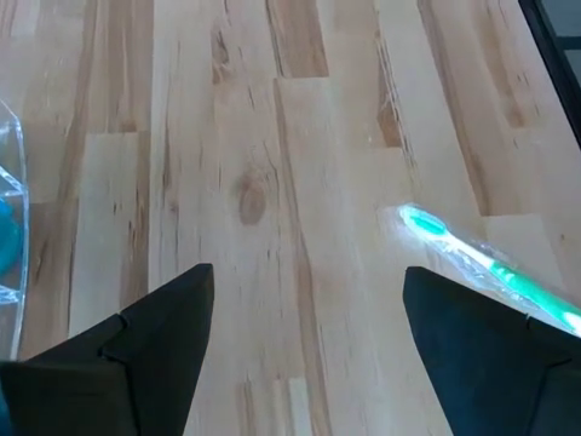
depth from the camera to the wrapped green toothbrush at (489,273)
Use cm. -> Approximately 25.8 cm
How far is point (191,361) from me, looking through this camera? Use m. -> Approximately 0.086 m
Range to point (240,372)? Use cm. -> Approximately 21.9 cm
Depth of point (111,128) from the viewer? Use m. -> Approximately 0.265 m
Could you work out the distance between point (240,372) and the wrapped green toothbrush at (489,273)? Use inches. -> Approximately 6.7 in
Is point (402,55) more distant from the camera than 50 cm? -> No
